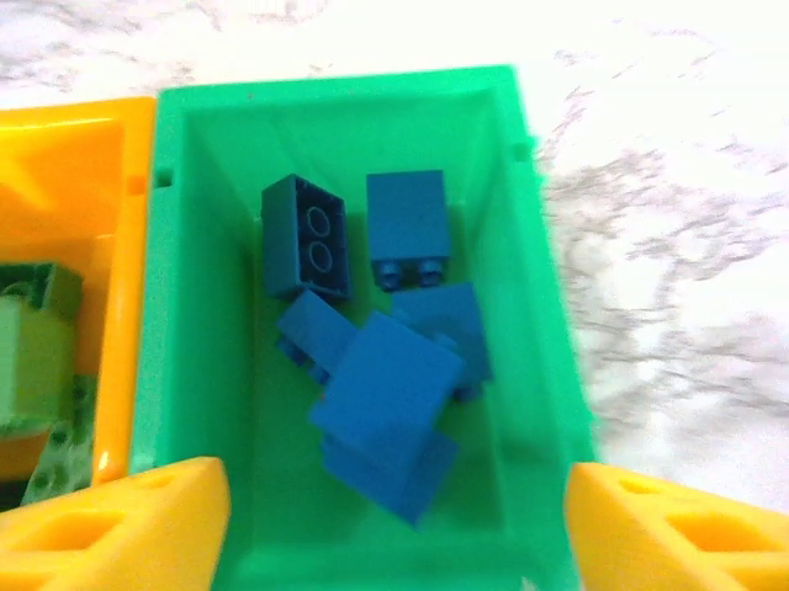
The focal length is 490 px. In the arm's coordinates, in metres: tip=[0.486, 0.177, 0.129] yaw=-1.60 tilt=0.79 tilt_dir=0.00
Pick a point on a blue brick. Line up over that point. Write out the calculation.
Blue brick: pixel (396, 378)
Going straight down, the gripper lands at: (405, 483)
Error right in the image ~ -0.002 m
Error up in the image ~ 0.032 m
Image right, in the arm's axes = (cos(yaw), sin(yaw)) = (cos(-1.60), sin(-1.60)) = (-0.029, -1.000)
Image up, in the arm's axes = (-sin(yaw), cos(yaw)) = (1.000, -0.029)
Move = error right * image right + error up * image up = -0.002 * (-0.029, -1.000) + 0.032 * (1.000, -0.029) = (0.032, 0.001) m
Target = tip + move = (0.486, 0.177) + (0.032, 0.001) = (0.518, 0.178) m
Distance to move = sqrt(0.032**2 + 0.001**2) = 0.032 m
Already lined up (within 0.02 m)? 0.032 >= 0.02, so no
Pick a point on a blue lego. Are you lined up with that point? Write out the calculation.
Blue lego: pixel (407, 202)
Going straight down, the gripper lands at: (405, 483)
Error right in the image ~ 0.002 m
Error up in the image ~ 0.105 m
Image right, in the arm's axes = (cos(yaw), sin(yaw)) = (cos(-1.60), sin(-1.60)) = (-0.029, -1.000)
Image up, in the arm's axes = (-sin(yaw), cos(yaw)) = (1.000, -0.029)
Move = error right * image right + error up * image up = 0.002 * (-0.029, -1.000) + 0.105 * (1.000, -0.029) = (0.105, -0.005) m
Target = tip + move = (0.486, 0.177) + (0.105, -0.005) = (0.591, 0.172) m
Distance to move = sqrt(0.105**2 + (-0.005)**2) = 0.105 m
Lined up (within 0.02 m)? 0.105 >= 0.02, so no
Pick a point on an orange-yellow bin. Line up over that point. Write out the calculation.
Orange-yellow bin: pixel (75, 160)
Going straight down, the gripper lands at: (405, 483)
Error right in the image ~ -0.119 m
Error up in the image ~ 0.110 m
Image right, in the arm's axes = (cos(yaw), sin(yaw)) = (cos(-1.60), sin(-1.60)) = (-0.029, -1.000)
Image up, in the arm's axes = (-sin(yaw), cos(yaw)) = (1.000, -0.029)
Move = error right * image right + error up * image up = -0.119 * (-0.029, -1.000) + 0.110 * (1.000, -0.029) = (0.113, 0.116) m
Target = tip + move = (0.486, 0.177) + (0.113, 0.116) = (0.599, 0.293) m
Distance to move = sqrt(0.113**2 + 0.116**2) = 0.162 m
Already lined up (within 0.02 m)? 0.162 >= 0.02, so no
